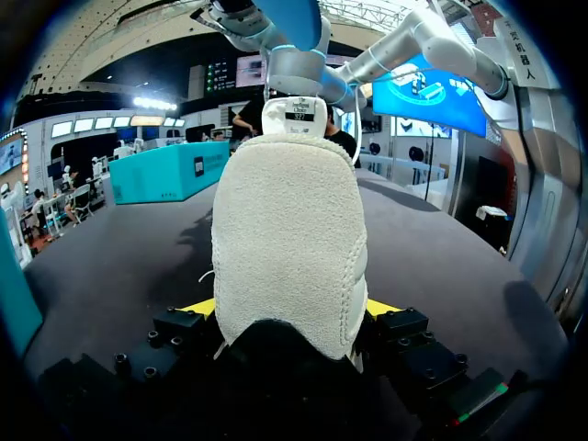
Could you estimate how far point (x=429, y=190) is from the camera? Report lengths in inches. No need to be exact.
62 inches

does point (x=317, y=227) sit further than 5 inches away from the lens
no

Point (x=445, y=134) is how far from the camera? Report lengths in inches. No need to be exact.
89 inches

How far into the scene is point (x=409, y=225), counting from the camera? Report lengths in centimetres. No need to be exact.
30 centimetres

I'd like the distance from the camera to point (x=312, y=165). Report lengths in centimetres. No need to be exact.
7 centimetres

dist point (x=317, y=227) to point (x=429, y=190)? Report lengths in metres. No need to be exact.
2.06 metres

